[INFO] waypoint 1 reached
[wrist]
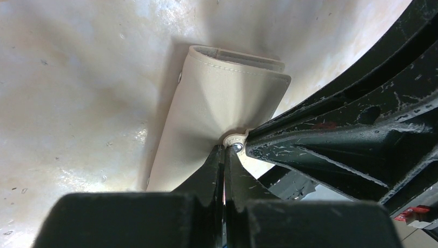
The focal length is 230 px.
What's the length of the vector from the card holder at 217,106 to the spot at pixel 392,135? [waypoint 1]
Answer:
85 mm
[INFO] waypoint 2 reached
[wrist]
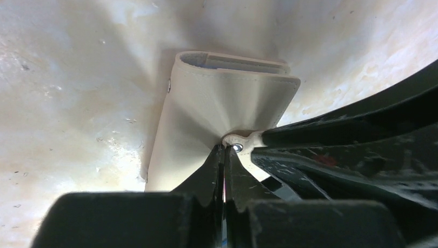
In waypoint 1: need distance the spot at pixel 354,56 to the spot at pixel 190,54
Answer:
172 mm
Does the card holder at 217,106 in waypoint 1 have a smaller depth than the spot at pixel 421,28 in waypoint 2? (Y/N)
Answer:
Y
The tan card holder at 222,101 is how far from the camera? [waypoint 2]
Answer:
124 mm
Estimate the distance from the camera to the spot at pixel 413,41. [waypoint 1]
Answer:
87 mm
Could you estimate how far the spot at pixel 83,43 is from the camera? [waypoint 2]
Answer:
93 mm
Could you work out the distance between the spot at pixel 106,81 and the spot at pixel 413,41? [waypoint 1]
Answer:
124 mm
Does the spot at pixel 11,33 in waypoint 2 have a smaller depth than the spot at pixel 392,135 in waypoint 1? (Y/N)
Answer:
Y
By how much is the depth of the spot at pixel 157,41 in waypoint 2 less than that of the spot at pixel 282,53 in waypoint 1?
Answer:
50 mm
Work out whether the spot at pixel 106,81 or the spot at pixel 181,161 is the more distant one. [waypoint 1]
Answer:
the spot at pixel 181,161
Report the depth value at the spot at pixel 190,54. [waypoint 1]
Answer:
113 mm
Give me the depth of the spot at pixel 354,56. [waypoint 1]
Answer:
211 mm
